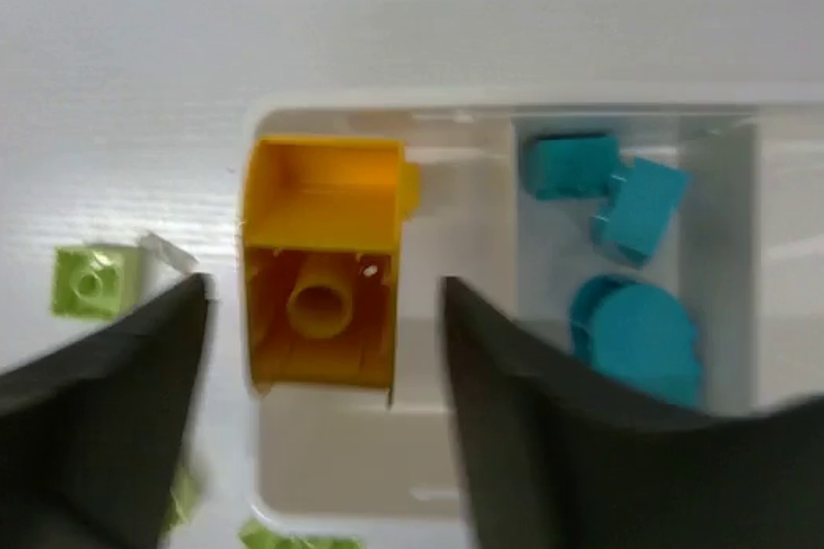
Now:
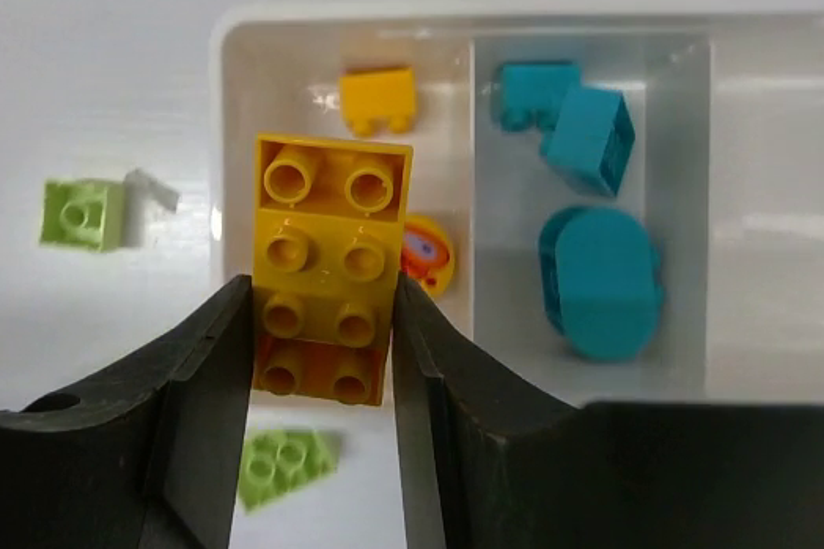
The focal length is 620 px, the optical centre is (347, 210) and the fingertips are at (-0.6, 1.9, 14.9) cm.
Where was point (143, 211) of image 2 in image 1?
[159, 277]
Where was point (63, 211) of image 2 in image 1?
[76, 282]
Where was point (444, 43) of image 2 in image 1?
[480, 121]
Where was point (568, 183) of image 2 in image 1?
[602, 253]
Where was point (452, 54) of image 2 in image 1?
[484, 125]
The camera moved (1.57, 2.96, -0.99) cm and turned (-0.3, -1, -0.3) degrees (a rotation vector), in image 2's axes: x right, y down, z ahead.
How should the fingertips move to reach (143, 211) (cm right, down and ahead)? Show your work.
In image 1: (159, 277)
Lens distortion: small
Corrected for the turn = (159, 277) rotated by (0.3, 1, 0.3) degrees = (171, 272)
Parallax in y = 272 - 211 = 61 px
Pixels from centre = 272 - 210 = 62 px
Depth = (focal length * move down - pixels from centre * move ahead) / parallax = (620 * 2.96 - 62 * (-0.99)) / 61 = (1835.2 - (-61.38)) / 61 = 1896.58 / 61 = 31.1 cm
Right of the camera = (x - centre x) * depth / focal length = (143 - 347) * 31.1 / 620 = -10.2 cm
Down from the camera = (y - centre y) * depth / focal length = (211 - 210) * 31.1 / 620 = 0.1 cm
Offset = (right, down, depth) - fingertips = (-10.2, 0.1, 31.1) - (-0.6, 1.9, 14.9) = (-9.6, -1.8, 16.2) cm
Between the fingers? no
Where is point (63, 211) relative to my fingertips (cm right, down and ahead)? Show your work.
In image 1: (76, 282)
Lens distortion: small
Corrected for the turn = (76, 282) rotated by (0.3, 1, 0.3) degrees = (89, 277)
Parallax in y = 277 - 211 = 66 px
Pixels from centre = 277 - 210 = 67 px
Depth = (focal length * move down - pixels from centre * move ahead) / parallax = (620 * 2.96 - 67 * (-0.99)) / 66 = (1835.2 - (-66.33)) / 66 = 1901.53 / 66 = 28.8 cm
Right of the camera = (x - centre x) * depth / focal length = (63 - 347) * 28.8 / 620 = -13.2 cm
Down from the camera = (y - centre y) * depth / focal length = (211 - 210) * 28.8 / 620 = 0.0 cm
Offset = (right, down, depth) - fingertips = (-13.2, 0.0, 28.8) - (-0.6, 1.9, 14.9) = (-12.6, -1.9, 13.9) cm
Between the fingers? no
